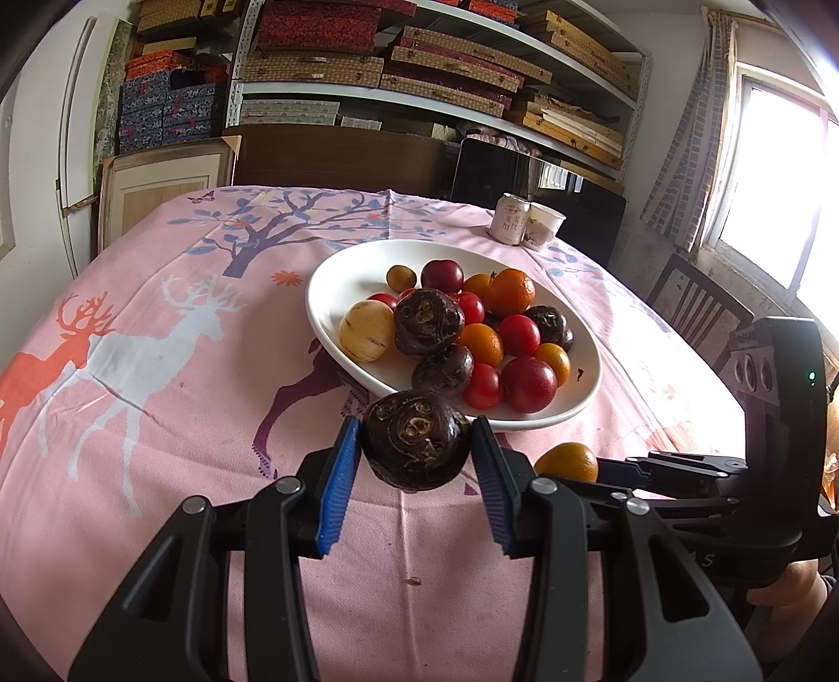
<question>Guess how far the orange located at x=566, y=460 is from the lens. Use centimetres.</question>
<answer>14.9</answer>
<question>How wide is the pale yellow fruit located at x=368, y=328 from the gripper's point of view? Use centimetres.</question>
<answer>3.6</answer>
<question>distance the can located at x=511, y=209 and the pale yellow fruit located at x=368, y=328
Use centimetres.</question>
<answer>46.1</answer>
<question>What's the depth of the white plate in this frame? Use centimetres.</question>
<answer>29.3</answer>
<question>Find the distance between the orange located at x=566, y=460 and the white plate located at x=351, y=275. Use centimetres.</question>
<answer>23.6</answer>
